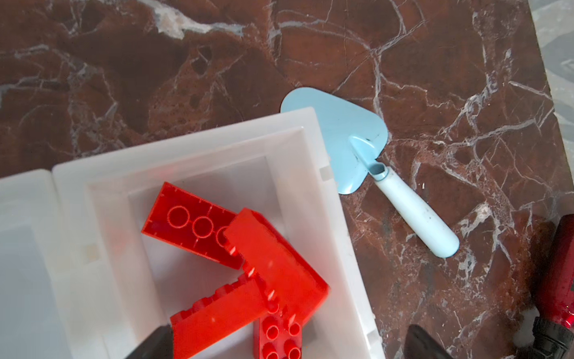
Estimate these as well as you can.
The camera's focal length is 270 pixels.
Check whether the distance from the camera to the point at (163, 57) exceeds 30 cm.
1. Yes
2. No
2. No

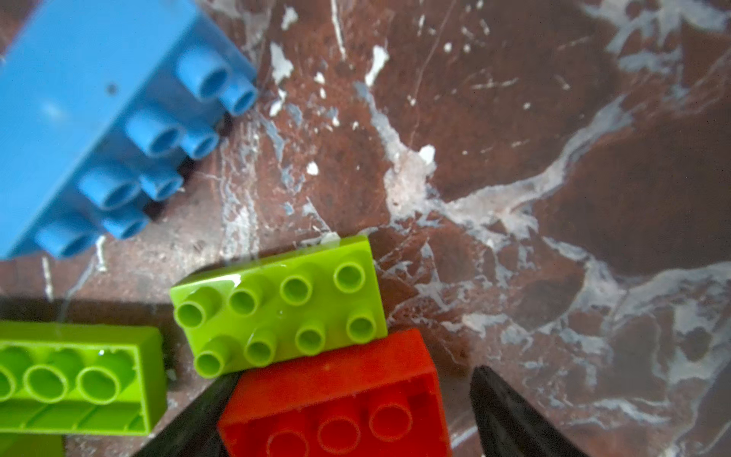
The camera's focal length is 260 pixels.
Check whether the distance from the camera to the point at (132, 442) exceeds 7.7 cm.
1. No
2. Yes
2. Yes

